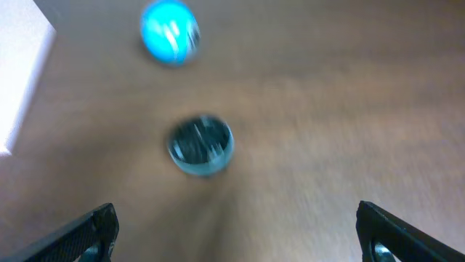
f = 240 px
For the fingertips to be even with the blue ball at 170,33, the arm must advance 17.3 centimeters.
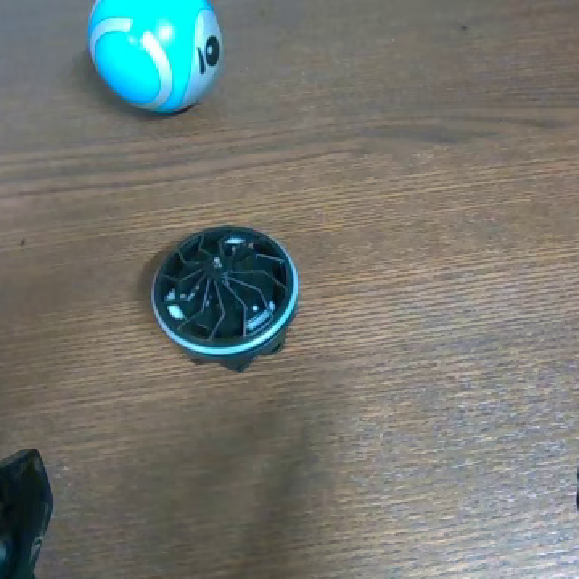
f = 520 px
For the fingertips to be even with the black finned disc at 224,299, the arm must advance 9.3 centimeters.
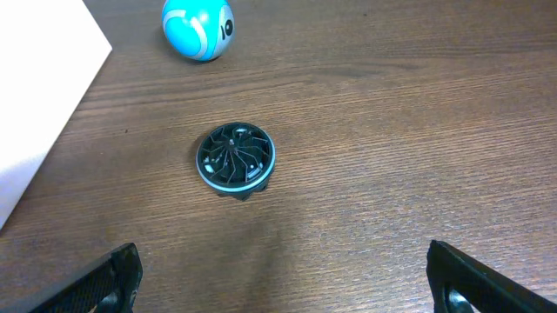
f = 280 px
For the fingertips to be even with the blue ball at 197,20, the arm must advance 17.0 centimeters.
